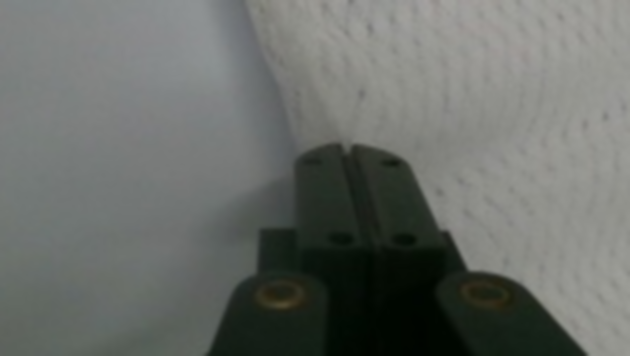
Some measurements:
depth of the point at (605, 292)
Looking through the camera, the point at (605, 292) is about 15.2cm away.
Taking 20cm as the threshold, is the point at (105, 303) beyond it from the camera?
no
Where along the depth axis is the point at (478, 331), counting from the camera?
The camera is separated from the point at (478, 331) by 6.7cm.
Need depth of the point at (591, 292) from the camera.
The distance between the lens and the point at (591, 292) is 14.9cm.
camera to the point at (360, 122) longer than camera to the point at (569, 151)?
no
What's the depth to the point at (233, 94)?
The distance from the camera to the point at (233, 94) is 11.7cm.
